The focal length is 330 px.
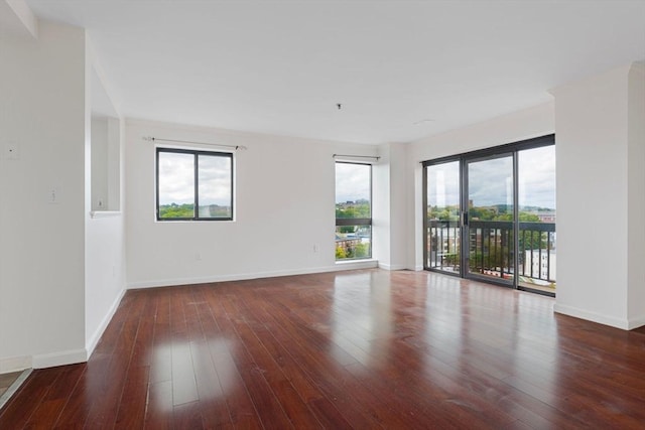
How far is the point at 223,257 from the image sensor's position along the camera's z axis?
516 centimetres

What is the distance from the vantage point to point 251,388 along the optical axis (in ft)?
6.57

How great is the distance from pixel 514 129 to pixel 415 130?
1409 mm

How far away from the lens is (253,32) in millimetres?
2416

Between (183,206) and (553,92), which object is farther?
(183,206)

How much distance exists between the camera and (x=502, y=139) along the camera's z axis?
4539 millimetres

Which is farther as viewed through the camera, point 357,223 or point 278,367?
point 357,223

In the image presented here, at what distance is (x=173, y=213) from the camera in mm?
5000

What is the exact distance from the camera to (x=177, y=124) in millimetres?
4828

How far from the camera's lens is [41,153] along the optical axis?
90.0 inches

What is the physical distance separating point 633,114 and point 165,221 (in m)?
5.59

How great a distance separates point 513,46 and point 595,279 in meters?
2.35

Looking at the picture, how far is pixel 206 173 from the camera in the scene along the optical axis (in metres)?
5.20

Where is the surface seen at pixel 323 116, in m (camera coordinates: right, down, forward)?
(0.01, -1.33, 4.45)

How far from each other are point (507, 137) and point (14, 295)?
210 inches

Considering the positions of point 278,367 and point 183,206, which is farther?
point 183,206

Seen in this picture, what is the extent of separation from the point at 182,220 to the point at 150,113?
5.16ft

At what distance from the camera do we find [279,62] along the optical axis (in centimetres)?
288

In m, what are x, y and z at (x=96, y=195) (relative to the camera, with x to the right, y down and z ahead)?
(-2.83, -0.24, 4.12)

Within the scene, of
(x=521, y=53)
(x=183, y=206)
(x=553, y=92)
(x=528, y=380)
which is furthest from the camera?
(x=183, y=206)

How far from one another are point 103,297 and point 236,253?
89.8 inches

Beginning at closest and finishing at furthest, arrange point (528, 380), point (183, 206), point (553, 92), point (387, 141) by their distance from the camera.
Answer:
1. point (528, 380)
2. point (553, 92)
3. point (183, 206)
4. point (387, 141)

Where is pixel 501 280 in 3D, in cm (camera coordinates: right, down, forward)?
(260, 95, 479)
